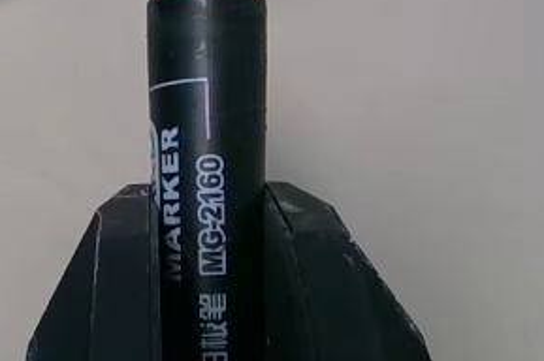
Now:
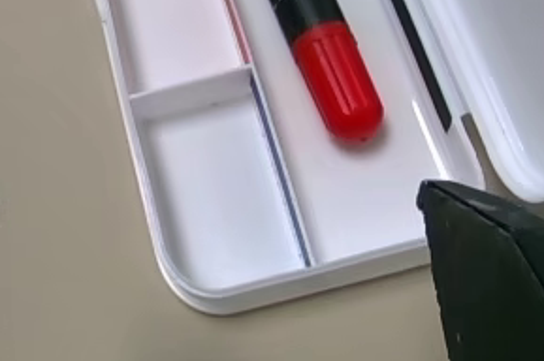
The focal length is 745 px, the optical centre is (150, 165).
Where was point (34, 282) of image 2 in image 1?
out of view
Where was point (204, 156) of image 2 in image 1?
out of view
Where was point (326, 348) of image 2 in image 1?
out of view
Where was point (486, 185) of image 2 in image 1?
out of view
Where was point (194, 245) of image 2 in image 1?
out of view
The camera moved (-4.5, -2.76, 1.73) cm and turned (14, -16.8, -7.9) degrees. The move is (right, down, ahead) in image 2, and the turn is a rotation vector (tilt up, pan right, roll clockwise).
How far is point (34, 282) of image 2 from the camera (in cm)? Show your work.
Match in image 1: out of view, so can't triangulate
Depth ≈ 20.6 cm
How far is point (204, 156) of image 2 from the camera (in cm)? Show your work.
Match in image 1: out of view, so can't triangulate
Depth ≈ 20.9 cm
